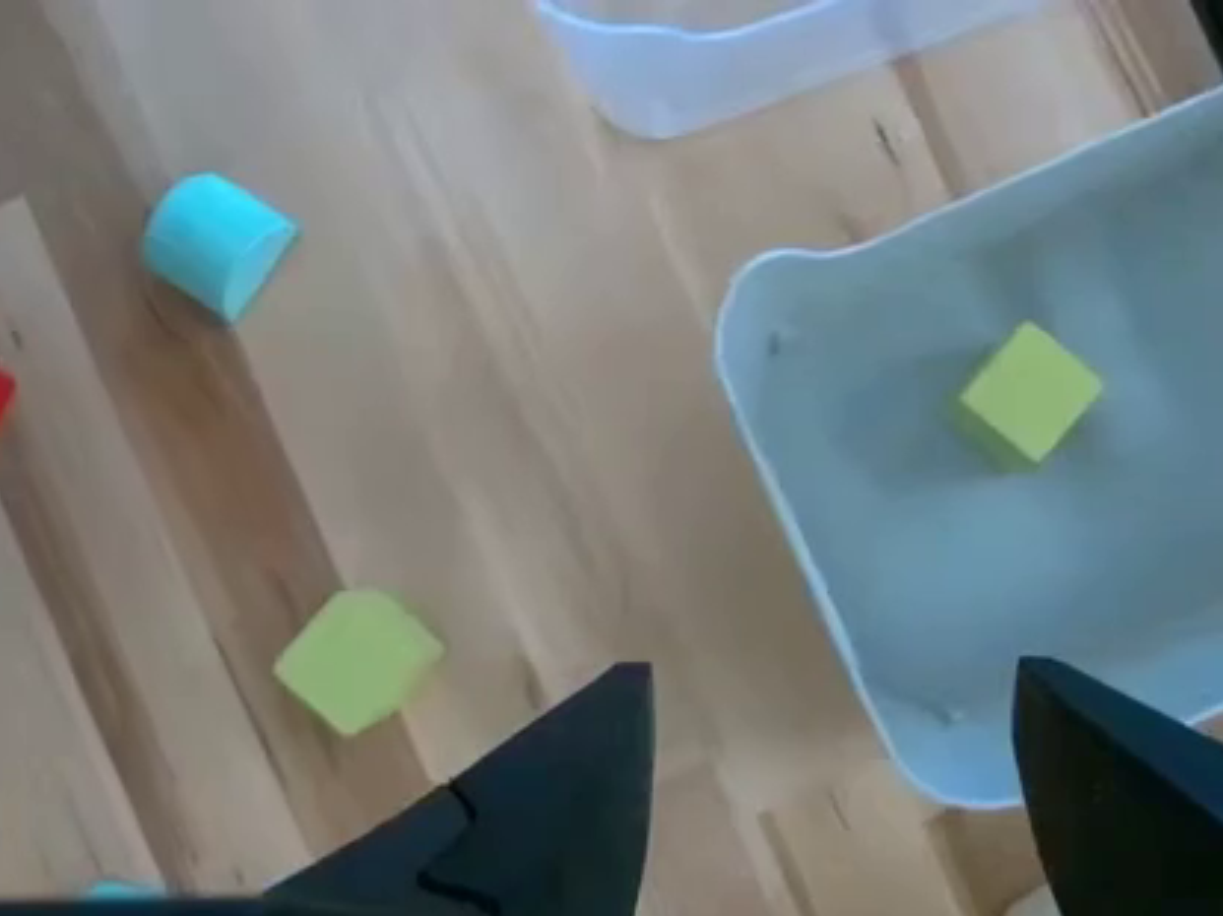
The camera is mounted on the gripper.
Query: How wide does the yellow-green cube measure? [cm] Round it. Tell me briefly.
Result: Somewhere near 4 cm.
